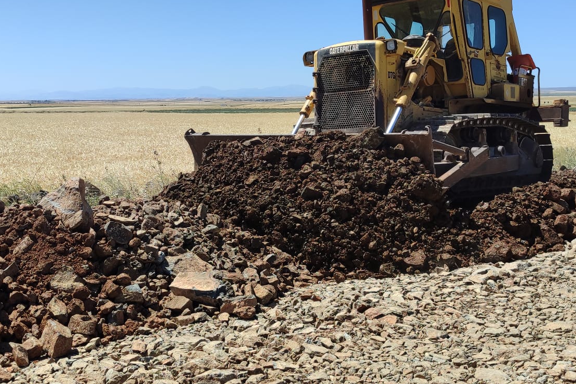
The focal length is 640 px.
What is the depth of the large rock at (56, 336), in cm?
561.7
